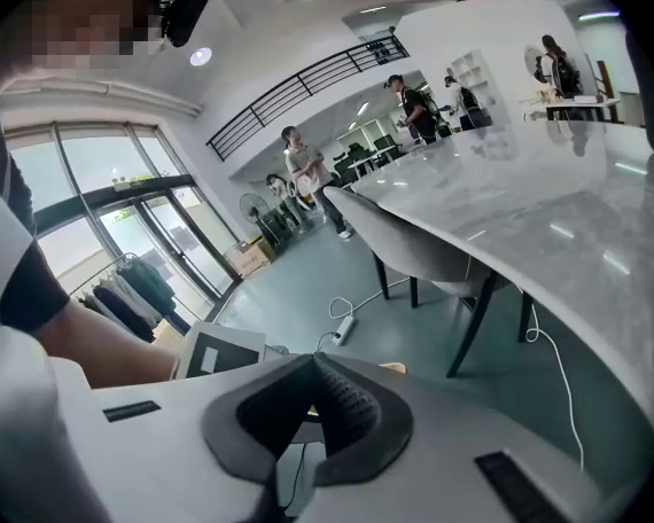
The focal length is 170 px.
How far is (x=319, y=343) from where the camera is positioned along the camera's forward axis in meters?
1.033

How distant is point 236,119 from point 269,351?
5535mm

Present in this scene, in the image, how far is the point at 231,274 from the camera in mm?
3091

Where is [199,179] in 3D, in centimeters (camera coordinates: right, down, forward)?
(-290.9, -193.2, 320.9)

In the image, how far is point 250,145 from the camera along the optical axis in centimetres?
380.3

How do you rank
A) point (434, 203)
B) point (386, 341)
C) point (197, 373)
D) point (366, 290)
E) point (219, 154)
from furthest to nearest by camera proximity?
point (219, 154)
point (366, 290)
point (386, 341)
point (434, 203)
point (197, 373)

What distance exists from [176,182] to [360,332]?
414.3 cm

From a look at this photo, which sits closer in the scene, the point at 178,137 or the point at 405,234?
the point at 405,234

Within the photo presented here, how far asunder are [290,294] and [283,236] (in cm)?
275.7

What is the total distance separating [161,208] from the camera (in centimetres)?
218.3

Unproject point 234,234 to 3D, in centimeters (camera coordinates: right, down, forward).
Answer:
(-225.4, -67.9, 389.6)

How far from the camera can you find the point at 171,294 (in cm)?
143.3

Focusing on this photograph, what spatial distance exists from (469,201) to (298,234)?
3.863 meters

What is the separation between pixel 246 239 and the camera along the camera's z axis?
3.997 m

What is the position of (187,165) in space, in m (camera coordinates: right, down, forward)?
(-3.160, -2.258, 3.018)

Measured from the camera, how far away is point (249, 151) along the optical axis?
12.733ft

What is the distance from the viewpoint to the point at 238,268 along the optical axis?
3194 mm

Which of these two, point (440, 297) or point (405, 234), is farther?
point (440, 297)

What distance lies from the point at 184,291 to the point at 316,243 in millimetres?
2199

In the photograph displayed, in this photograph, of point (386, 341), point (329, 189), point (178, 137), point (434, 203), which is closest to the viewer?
point (434, 203)

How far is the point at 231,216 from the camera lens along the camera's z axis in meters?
3.698

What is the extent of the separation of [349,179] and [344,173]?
0.656 ft

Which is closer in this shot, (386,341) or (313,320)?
(386,341)
